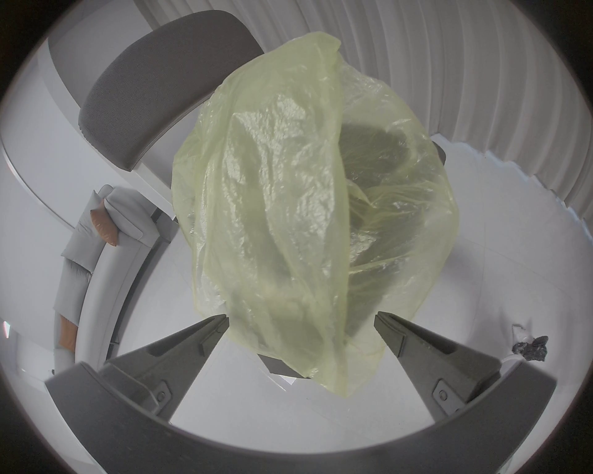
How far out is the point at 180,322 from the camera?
0.741 meters

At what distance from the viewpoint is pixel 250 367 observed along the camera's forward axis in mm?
512

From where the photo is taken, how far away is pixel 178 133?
1.402 meters

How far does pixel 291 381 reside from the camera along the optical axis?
0.447m

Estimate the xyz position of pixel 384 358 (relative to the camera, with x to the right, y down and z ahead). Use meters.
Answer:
(0.276, 0.382, 0.394)

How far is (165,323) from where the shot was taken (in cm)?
77.5

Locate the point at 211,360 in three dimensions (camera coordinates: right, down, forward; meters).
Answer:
(-0.390, 0.559, 0.570)

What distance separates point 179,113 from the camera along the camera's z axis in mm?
200

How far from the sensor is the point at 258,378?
1.581ft

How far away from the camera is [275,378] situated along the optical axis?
46.8 centimetres

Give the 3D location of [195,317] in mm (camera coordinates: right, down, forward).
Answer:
(-546, 426, 718)

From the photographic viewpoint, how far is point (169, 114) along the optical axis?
7.40 inches
